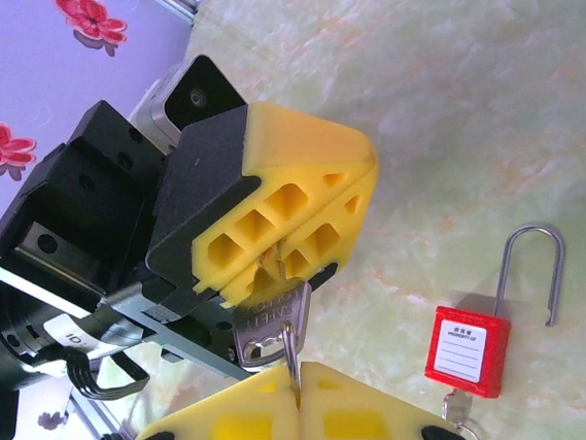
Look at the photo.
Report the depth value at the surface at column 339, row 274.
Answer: approx. 339 millimeters
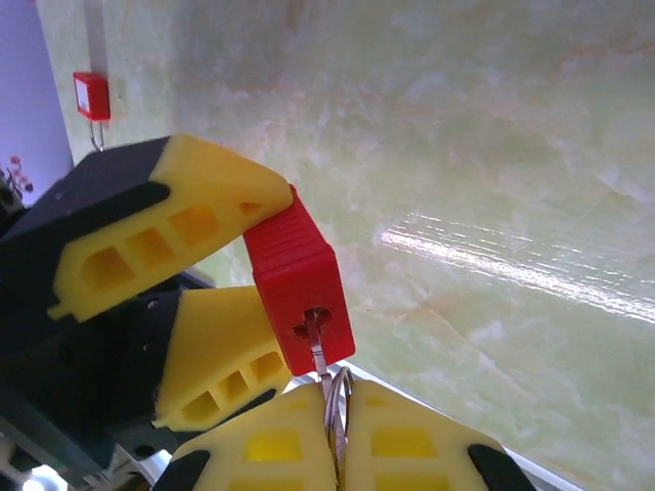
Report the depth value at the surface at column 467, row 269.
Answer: approx. 227 millimeters
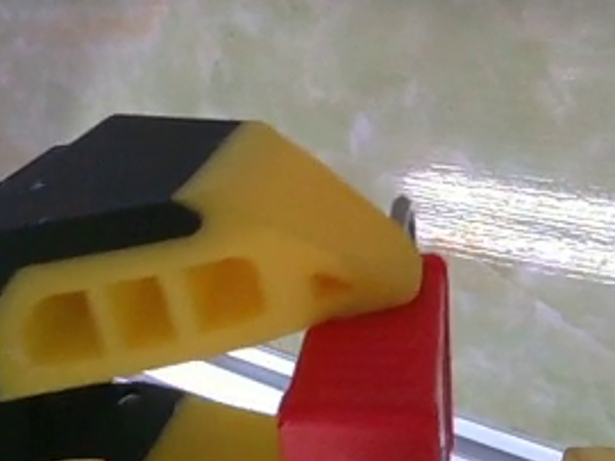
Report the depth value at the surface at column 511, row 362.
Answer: approx. 343 millimeters
